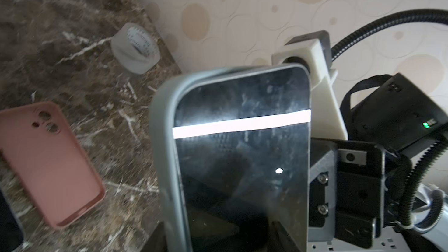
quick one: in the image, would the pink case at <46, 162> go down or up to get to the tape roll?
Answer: up
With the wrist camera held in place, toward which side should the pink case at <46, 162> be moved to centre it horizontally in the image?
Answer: right
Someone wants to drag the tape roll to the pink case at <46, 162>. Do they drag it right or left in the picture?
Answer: left
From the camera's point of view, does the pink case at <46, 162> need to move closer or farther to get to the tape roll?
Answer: farther
